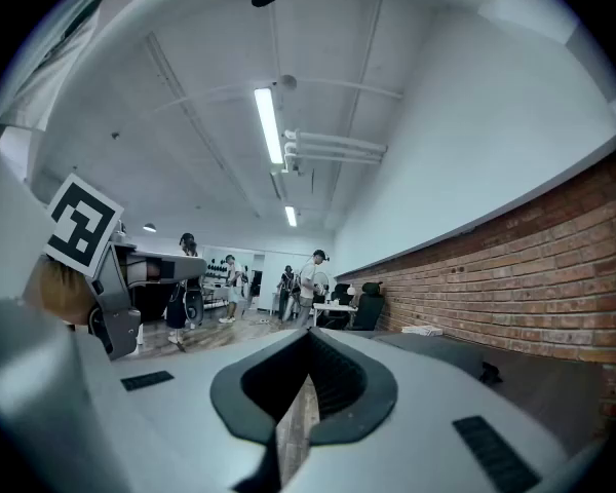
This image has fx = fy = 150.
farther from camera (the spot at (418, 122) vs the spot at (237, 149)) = The spot at (237, 149)
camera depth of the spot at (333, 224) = 469 centimeters
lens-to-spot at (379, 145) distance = 164 centimeters
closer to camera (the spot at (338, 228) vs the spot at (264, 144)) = The spot at (264, 144)
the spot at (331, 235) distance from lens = 507 centimeters
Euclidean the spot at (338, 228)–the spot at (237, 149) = 332 centimeters
